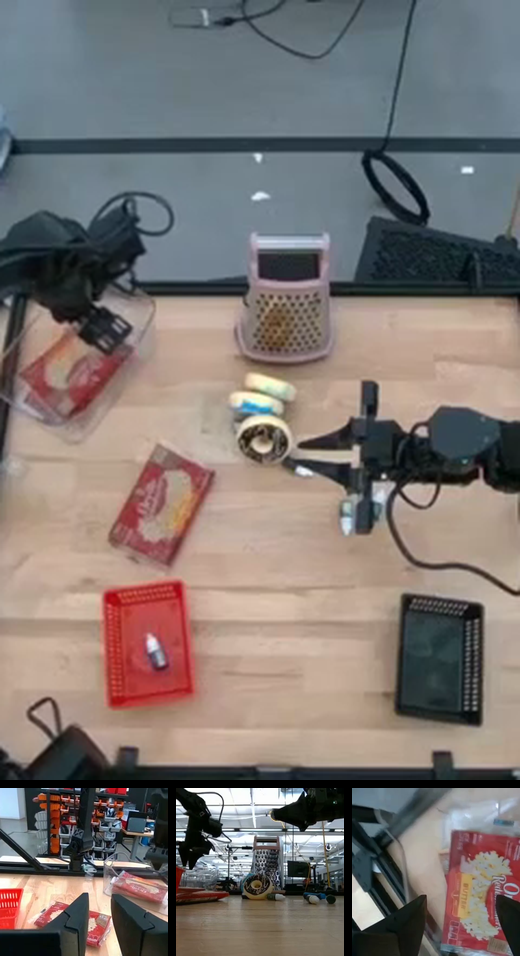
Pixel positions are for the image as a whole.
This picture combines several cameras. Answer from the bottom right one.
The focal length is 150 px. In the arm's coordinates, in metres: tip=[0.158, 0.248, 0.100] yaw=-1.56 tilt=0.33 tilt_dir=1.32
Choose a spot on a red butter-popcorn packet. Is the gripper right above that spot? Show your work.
Red butter-popcorn packet: pixel (497, 885)
Going straight down, the gripper lands at: (475, 874)
Gap right in the image ≈ 0.025 m
Gap up in the image ≈ -0.011 m
Image right, in the arm's axes = (cos(yaw), sin(yaw)) = (cos(-1.56), sin(-1.56)) = (0.011, -1.000)
Image up, in the arm's axes = (-sin(yaw), cos(yaw)) = (1.000, 0.011)
Move = gap right * image right + gap up * image up = 0.025 * (0.011, -1.000) + (-0.011) * (1.000, 0.011) = (-0.011, -0.025) m
New position = tip + move = (0.158, 0.248) + (-0.011, -0.025) = (0.147, 0.223) m
Distance to move = sqrt((-0.011)^2 + (-0.025)^2) = 0.027 m
Lined up (within 0.02 m)? 0.027 >= 0.02, so no
